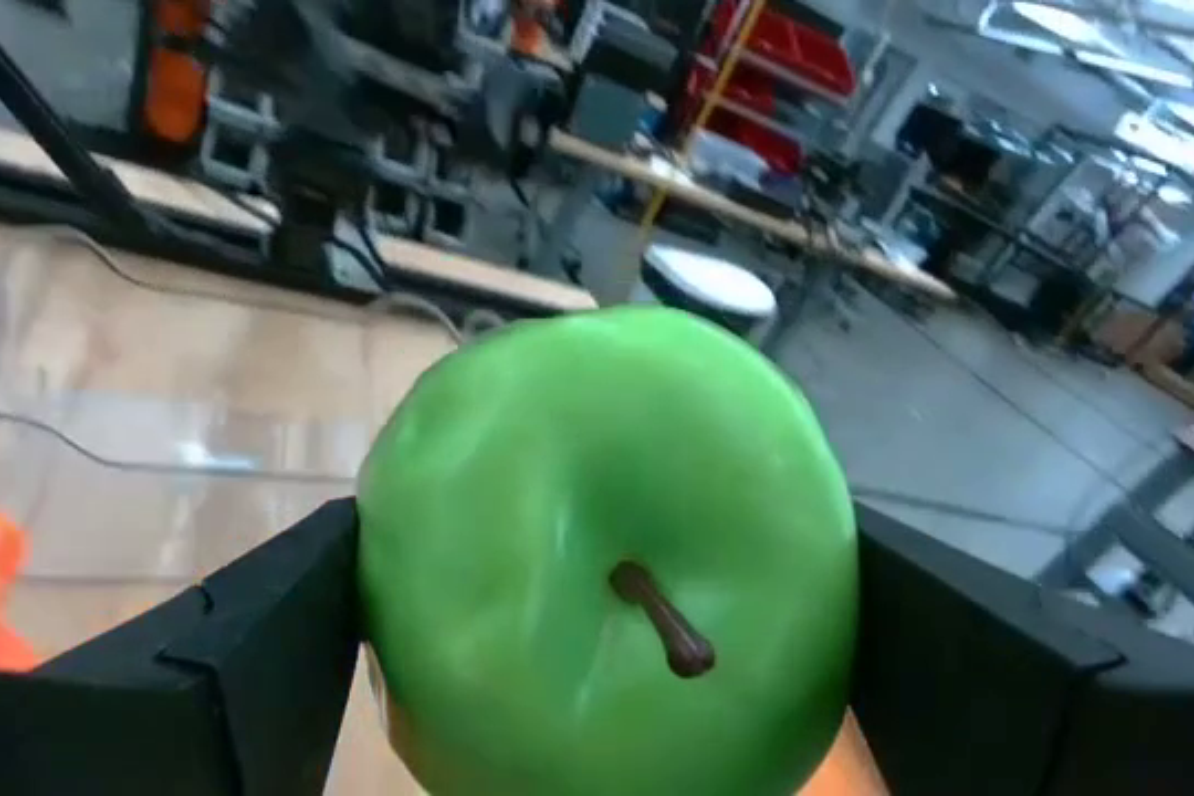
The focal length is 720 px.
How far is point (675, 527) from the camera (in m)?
0.084
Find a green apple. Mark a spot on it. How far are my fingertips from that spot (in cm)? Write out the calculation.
Where the fingertips would meet: at (583, 524), depth ≈ 10.9 cm
Green apple: at (606, 520), depth ≈ 8.4 cm
Forward = object depth - fingertip depth = 8.4 - 10.9 = -2.5 cm
Right of the fingertips ≈ 0.0 cm
Down from the fingertips ≈ -0.5 cm
Total distance = √(forward² + right² + down²) = √((-2.5)² + 0.0² + (-0.5)²) = 2.5 cm
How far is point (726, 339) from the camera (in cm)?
9.5
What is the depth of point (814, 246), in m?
2.480
